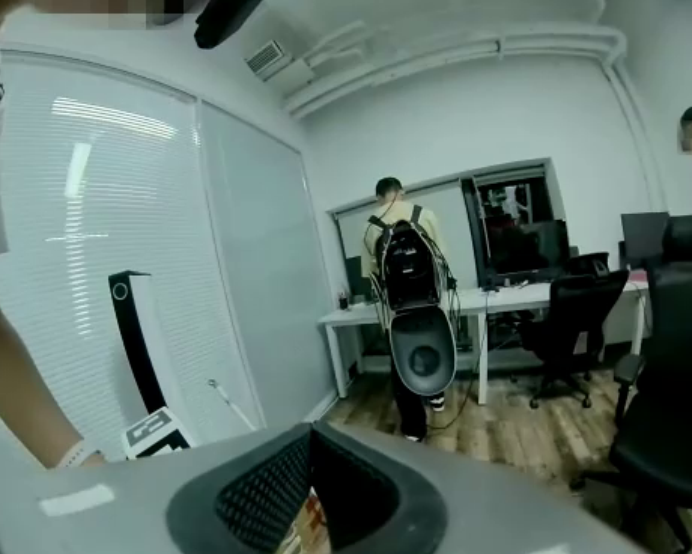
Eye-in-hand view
depth at the surface at 176,191 - 955 mm
the surface at 199,115 z distance from camera - 1129 mm
camera range to the surface at 143,214 - 781 mm
closest to lens, the surface at 289,351 or the surface at 230,420 - the surface at 230,420
lens-to-surface at 506,223 distance - 2093 mm
